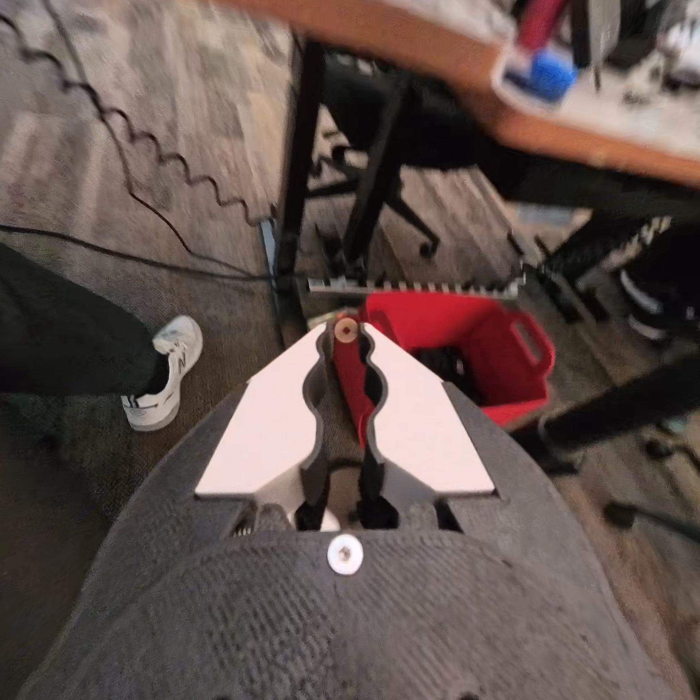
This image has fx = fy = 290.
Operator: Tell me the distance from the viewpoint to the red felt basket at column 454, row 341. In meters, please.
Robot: 0.953 meters, roughly.
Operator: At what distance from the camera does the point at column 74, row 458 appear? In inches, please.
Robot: Its depth is about 23.3 inches.
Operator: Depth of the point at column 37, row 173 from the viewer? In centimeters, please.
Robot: I'd estimate 91.3 centimeters.
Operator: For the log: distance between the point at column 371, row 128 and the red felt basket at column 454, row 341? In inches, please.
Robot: 25.1 inches or so.
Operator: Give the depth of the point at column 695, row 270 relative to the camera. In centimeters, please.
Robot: I'd estimate 129.4 centimeters.
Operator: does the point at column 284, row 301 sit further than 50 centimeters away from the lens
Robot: Yes
